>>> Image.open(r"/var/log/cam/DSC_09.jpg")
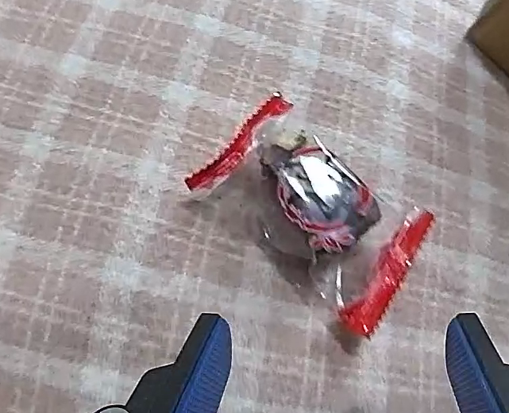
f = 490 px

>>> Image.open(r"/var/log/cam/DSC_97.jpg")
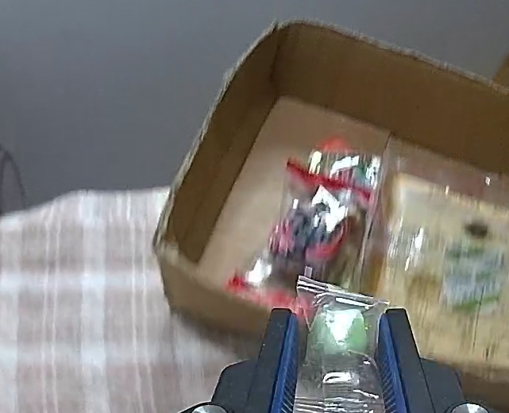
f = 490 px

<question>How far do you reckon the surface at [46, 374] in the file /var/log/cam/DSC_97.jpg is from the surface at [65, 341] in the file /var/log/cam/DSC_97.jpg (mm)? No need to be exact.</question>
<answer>20 mm.</answer>
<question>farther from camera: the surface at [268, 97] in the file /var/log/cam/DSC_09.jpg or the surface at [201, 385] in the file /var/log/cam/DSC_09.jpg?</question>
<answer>The surface at [268, 97] in the file /var/log/cam/DSC_09.jpg.</answer>
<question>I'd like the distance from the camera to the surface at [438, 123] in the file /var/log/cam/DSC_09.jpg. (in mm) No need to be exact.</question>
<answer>224 mm.</answer>
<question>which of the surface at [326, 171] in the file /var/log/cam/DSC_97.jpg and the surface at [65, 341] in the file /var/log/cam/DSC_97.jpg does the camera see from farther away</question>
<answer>The surface at [326, 171] in the file /var/log/cam/DSC_97.jpg.</answer>
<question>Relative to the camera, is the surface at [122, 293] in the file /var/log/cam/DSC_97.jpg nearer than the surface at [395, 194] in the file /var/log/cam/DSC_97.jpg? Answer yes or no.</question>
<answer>No.</answer>
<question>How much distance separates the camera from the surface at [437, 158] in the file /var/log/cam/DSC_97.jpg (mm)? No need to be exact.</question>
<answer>301 mm.</answer>
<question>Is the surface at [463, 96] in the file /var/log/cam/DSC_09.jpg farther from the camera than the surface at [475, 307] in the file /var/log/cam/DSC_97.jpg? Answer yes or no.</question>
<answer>Yes.</answer>
